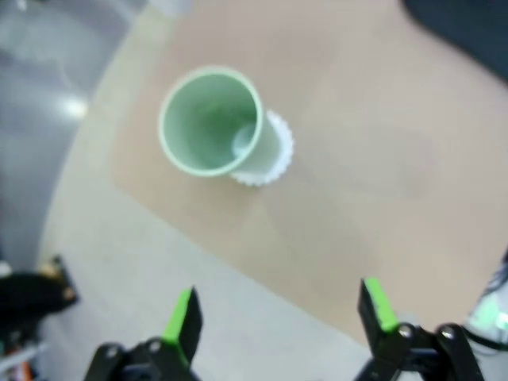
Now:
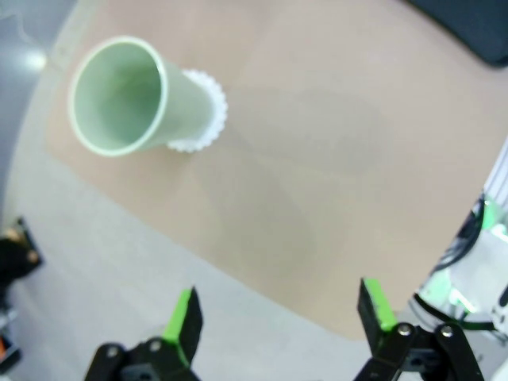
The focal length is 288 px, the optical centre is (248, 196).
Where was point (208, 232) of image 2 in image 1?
[273, 264]
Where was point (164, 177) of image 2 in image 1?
[231, 209]
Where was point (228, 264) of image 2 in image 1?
[292, 296]
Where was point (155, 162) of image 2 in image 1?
[223, 194]
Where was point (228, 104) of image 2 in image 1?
[295, 140]
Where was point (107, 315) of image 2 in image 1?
hidden
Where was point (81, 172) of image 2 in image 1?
[145, 203]
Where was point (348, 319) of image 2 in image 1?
hidden
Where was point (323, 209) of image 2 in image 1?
[383, 238]
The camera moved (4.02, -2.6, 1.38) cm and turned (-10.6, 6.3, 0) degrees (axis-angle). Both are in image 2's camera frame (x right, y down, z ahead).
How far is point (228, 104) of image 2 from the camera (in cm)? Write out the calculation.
Same point in image 1: (295, 140)
Lens distortion: small
Corrected for the turn = (295, 140) rotated by (10.6, -6.3, 0) degrees = (265, 83)
Disparity in x = 265 - 228 = 37 px
Pixels from centre = 265 - 248 = 17 px
Depth = (focal length * move right - pixels from centre * move ahead) / disparity = (288 * 4.02 - 17 * 1.38) / 37 = (1157.76 - 23.46) / 37 = 1134.3 / 37 = 30.7 cm
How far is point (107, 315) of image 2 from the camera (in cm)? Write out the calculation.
Same point in image 1: hidden, so can't triangulate
Depth: about 43.3 cm
